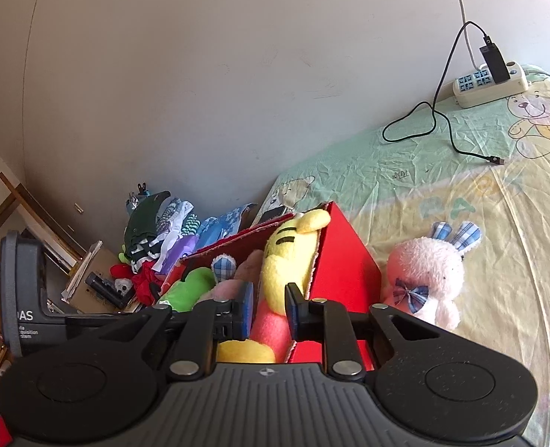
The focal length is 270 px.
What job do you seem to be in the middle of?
Probably packing or unpacking plush toys.
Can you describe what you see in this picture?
My black gripper is over a table with a patterned cover, where a red box holds several plush toys, a pink plush toy sits beside it, and a white power strip lies near the back.
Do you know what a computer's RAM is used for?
RAM temporarily holds the data and programs a computer is actively using.
How far away does pixel [89, 299] sit from the point where this was shot? A rough figure will do. Spell it out.
forty-three inches
I want to know how far pixel [196, 109] is from the camera. A rough figure will do. Spell it out.
twenty-nine inches
